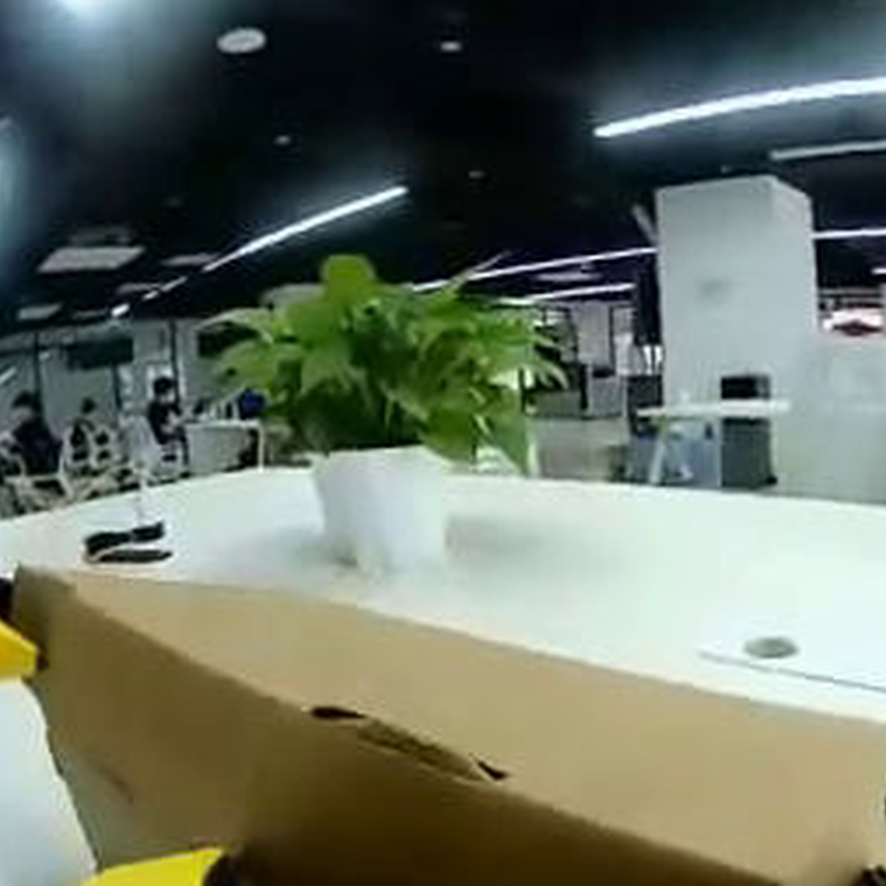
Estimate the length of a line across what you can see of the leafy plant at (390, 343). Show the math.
Actual size ~ 17.0 cm
Edge pixels: (382, 445), (395, 284)
Apparent size = sqrt((395 - 382)**2 + (445 - 284)**2) = 162 px
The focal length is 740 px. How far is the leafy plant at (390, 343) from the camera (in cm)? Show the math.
Distance = focal length * actual size / apparent size = 740 * 17.0 / 162 = 77.7 cm
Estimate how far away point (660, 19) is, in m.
2.65
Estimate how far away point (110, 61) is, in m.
2.48
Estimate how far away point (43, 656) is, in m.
0.20
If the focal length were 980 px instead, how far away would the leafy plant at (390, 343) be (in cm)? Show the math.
Distance = focal length * actual size / apparent size = 980 * 17.0 / 162 = 102.8 cm
